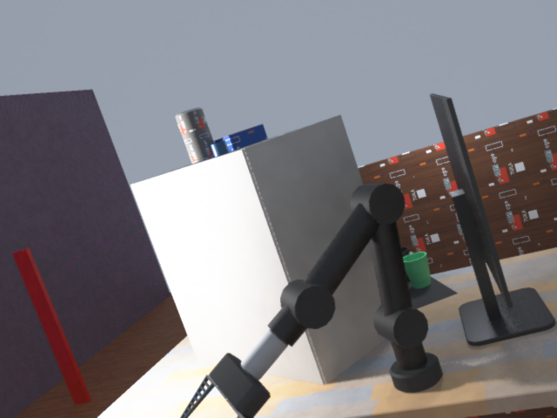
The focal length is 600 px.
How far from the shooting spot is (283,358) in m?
1.295

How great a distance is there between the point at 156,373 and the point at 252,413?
2.519ft

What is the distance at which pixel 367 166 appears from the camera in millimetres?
1980

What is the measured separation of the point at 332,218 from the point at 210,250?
0.297 meters

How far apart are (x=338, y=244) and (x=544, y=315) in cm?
46.5

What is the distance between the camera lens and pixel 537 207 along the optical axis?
1829mm

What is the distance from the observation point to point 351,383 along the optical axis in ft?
3.870

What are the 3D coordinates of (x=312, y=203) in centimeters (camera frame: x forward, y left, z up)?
(124.1, -7.1, 1.2)

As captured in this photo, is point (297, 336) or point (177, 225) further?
point (177, 225)

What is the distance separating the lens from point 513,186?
183.9 centimetres

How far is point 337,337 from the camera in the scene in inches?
48.96

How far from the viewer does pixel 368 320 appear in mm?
1304

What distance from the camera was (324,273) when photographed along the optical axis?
0.989 m

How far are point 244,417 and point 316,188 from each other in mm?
504

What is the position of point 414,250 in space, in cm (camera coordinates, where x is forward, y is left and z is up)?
(199.4, -45.6, -13.9)

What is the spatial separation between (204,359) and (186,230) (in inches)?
14.96

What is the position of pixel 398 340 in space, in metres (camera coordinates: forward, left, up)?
(1.039, -0.209, -0.228)

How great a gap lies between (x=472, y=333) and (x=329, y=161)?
1.501 ft

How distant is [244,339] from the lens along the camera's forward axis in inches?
54.80
